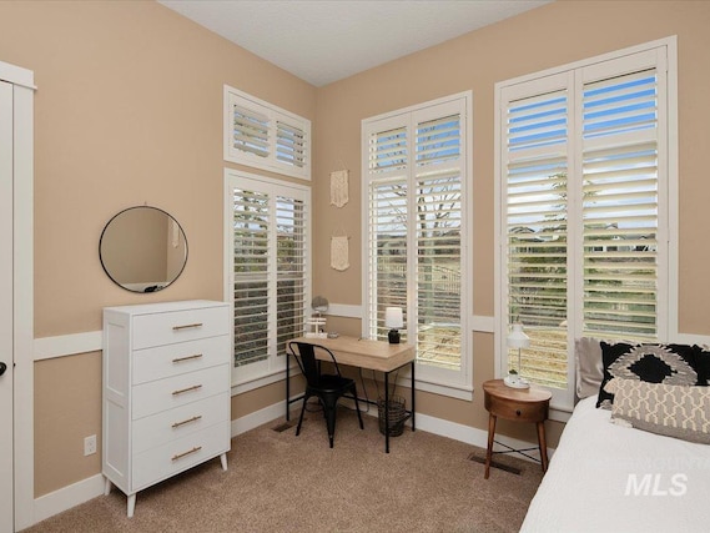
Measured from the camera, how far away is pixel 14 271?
2020 mm

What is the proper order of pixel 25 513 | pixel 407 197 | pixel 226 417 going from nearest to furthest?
pixel 25 513
pixel 226 417
pixel 407 197

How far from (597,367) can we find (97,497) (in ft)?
10.5

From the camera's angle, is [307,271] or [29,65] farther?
[307,271]

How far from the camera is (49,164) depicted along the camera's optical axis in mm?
2162

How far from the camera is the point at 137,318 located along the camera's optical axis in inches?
86.1

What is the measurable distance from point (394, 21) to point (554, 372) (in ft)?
9.30

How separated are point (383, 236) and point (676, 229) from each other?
2042 millimetres

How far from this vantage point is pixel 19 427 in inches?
80.0

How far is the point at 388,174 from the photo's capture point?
357cm

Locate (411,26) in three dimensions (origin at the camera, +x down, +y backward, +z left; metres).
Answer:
(-1.86, -3.07, -0.43)

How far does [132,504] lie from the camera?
2182 mm

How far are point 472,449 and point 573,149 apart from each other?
2.31 metres

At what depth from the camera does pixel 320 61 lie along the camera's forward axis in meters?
3.55

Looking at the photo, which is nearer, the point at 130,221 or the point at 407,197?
the point at 130,221

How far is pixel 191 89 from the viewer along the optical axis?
2.92 metres

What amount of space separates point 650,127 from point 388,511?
2820 millimetres

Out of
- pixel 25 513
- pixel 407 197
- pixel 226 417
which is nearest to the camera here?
pixel 25 513

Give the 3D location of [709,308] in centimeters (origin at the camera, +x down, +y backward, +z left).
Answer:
(25, -237, -206)

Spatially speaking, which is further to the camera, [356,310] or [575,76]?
[356,310]

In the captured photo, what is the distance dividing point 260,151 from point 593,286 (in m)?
2.80

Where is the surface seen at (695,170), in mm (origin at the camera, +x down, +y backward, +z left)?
(-568, -2402, -2005)

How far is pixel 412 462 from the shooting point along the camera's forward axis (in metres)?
2.84
